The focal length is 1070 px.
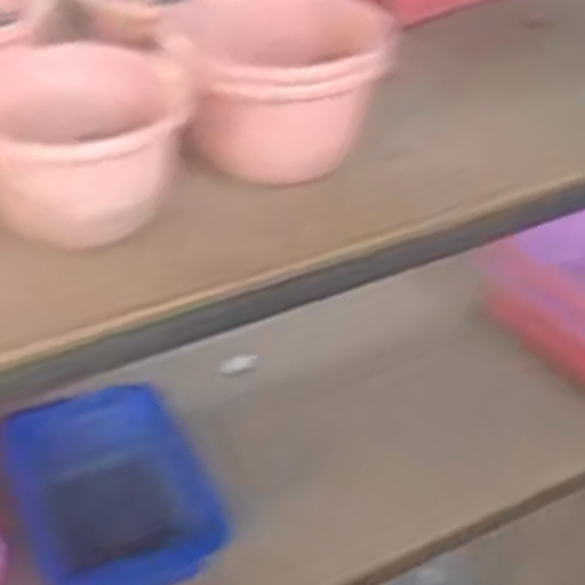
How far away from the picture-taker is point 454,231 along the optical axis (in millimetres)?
776

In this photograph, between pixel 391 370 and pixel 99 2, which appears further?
pixel 391 370

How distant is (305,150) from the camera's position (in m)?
0.769

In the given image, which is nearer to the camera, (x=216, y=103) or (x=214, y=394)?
(x=216, y=103)

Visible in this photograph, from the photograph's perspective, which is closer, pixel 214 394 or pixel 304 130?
pixel 304 130

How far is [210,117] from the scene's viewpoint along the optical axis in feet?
2.389

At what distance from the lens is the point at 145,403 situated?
1.073 meters

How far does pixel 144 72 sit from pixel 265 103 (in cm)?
8.4

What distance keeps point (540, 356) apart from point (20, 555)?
0.619 metres

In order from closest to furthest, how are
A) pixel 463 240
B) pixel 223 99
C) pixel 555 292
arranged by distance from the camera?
pixel 223 99, pixel 463 240, pixel 555 292

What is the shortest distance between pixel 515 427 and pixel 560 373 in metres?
0.077

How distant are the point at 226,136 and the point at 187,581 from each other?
0.388 metres

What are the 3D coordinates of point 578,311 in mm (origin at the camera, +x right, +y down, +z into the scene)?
(300, 21, 1136)

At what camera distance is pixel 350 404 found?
119.9 cm

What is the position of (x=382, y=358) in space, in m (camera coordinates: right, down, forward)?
(0.100, 0.074, 1.194)

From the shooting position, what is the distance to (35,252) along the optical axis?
69.2 cm

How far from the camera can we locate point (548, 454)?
3.893 ft

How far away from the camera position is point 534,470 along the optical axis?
3.900ft

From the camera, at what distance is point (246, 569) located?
94.5 centimetres

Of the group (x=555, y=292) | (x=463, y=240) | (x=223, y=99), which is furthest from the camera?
(x=555, y=292)

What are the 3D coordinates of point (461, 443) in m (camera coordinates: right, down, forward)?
(0.190, 0.170, 1.198)

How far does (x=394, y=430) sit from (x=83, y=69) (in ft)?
2.027

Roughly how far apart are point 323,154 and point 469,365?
483 mm
